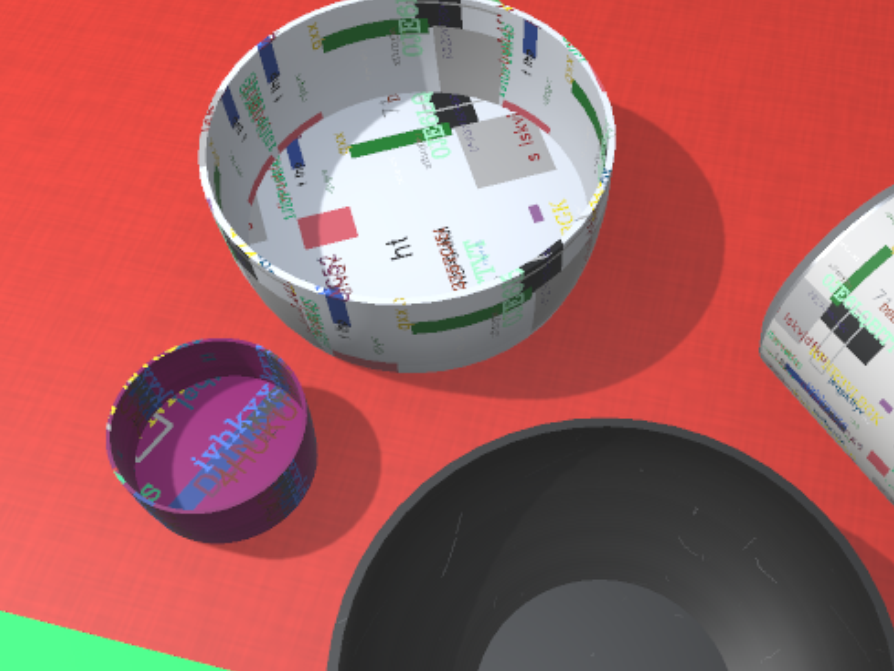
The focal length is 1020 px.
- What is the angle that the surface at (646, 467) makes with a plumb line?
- 32°
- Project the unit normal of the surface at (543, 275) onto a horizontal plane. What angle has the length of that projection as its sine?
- 89°
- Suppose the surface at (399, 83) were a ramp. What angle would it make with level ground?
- 77°
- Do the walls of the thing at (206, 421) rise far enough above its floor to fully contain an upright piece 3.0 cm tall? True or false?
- false
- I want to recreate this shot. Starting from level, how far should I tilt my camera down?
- 57°
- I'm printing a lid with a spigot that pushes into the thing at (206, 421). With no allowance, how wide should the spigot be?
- 5.4 cm
